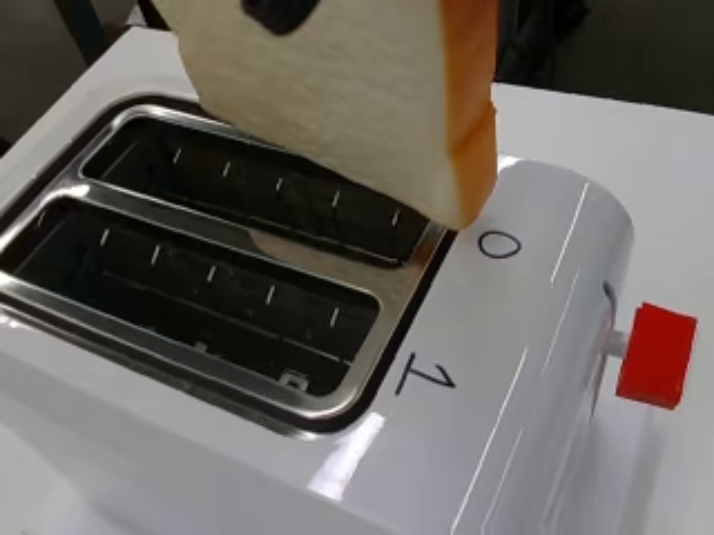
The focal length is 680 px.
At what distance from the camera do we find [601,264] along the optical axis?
0.704 ft

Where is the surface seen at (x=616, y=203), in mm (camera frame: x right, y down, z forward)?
(86, -21, 227)

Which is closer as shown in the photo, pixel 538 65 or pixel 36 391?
pixel 36 391

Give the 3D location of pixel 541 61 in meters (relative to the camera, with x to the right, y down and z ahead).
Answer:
(0.488, -0.558, 1.840)

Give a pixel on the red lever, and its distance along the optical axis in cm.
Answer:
(657,355), 22.5 cm

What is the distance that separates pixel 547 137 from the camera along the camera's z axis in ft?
1.867

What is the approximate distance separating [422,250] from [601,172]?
36.8 cm

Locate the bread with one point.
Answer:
(346, 94)

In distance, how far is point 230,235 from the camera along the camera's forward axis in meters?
0.235

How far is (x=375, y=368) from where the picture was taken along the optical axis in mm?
193

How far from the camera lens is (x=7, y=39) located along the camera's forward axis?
2249 millimetres

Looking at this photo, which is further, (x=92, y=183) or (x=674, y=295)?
(x=674, y=295)

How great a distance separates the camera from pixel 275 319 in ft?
0.799

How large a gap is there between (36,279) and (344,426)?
14.4cm

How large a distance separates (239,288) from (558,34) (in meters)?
1.928

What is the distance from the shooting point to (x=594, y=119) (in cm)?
57.4

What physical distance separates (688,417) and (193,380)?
32.6 centimetres

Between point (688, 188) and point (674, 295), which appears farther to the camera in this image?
point (688, 188)

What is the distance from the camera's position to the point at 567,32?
195.0 centimetres
